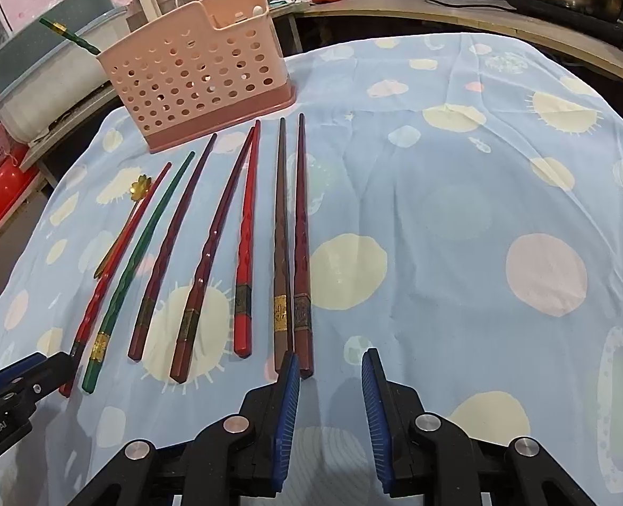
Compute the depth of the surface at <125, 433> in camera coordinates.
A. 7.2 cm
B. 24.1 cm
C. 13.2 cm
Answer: C
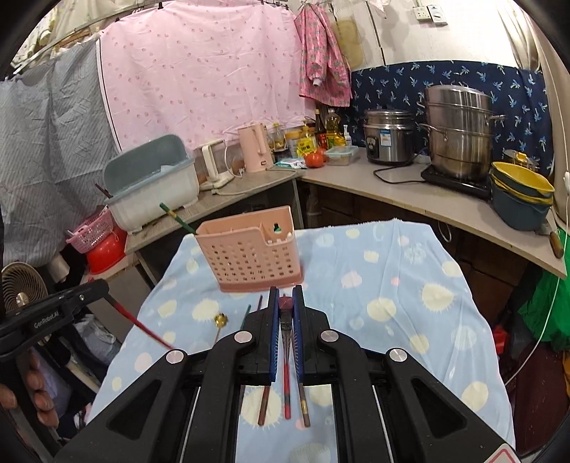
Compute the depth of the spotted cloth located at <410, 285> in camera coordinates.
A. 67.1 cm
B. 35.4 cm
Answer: B
